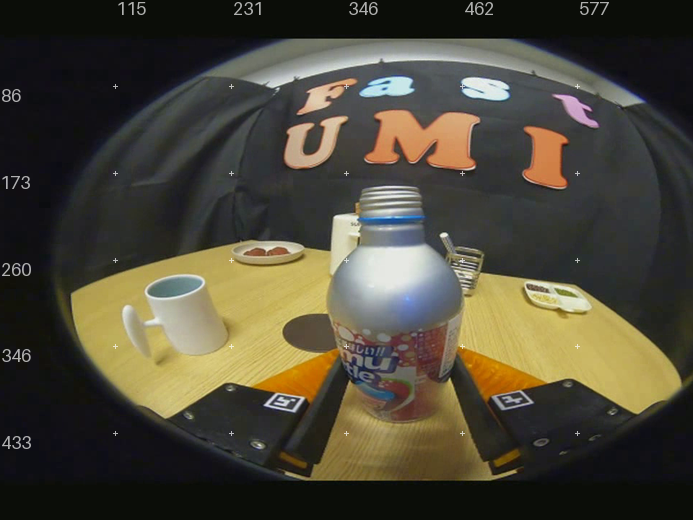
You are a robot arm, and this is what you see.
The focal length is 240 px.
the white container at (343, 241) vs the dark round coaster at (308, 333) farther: the white container
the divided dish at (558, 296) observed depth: 36.4 cm
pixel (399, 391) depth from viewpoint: 10.2 cm
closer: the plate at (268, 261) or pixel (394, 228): pixel (394, 228)
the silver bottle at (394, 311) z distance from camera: 8.9 cm
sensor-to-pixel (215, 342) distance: 21.8 cm
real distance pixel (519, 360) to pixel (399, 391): 22.2 cm
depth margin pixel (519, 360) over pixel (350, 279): 10.8 cm
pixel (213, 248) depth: 73.4 cm
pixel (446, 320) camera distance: 9.2 cm
